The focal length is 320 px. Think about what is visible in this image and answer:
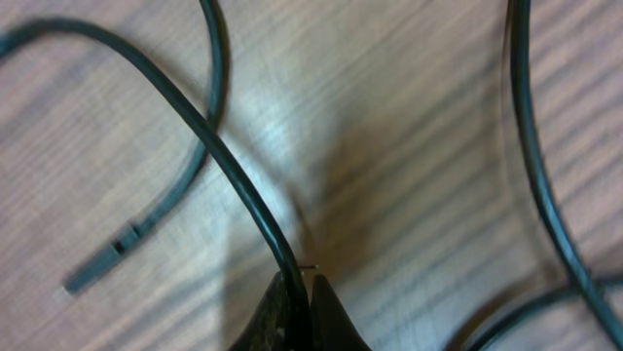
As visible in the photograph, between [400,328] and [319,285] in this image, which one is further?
[400,328]

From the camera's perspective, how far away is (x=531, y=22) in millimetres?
100

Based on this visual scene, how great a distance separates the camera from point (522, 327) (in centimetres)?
10.5

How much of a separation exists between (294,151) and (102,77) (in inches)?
2.84

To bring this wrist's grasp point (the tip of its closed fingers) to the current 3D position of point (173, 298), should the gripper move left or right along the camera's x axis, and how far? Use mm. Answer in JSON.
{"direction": "left", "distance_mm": 48}

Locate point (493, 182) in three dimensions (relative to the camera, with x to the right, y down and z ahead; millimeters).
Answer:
(61, 3, 103)

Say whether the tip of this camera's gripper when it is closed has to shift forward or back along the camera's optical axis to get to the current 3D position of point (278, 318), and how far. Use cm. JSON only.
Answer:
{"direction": "back", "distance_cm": 2.9}

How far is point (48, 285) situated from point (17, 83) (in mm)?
73

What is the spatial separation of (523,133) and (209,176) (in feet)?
0.339

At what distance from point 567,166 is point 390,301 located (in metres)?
0.073

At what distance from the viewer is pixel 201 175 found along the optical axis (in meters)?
0.109

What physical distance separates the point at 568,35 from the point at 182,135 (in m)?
0.130

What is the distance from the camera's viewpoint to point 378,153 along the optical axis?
0.345 ft

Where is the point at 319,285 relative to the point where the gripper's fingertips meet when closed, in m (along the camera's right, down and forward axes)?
(0.003, -0.005, -0.011)

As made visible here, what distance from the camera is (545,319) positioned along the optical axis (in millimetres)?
105

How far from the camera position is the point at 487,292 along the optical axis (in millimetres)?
105

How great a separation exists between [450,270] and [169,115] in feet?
0.358

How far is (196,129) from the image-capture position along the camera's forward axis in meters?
0.101

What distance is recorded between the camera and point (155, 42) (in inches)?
4.23

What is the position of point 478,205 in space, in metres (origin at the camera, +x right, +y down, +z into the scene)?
(0.056, 0.010, 0.104)

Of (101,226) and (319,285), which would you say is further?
(101,226)

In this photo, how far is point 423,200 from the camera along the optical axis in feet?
0.344

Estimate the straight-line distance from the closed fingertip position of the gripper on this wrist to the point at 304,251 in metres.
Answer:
0.016

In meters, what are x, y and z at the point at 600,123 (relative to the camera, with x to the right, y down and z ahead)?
(0.094, -0.016, 0.100)
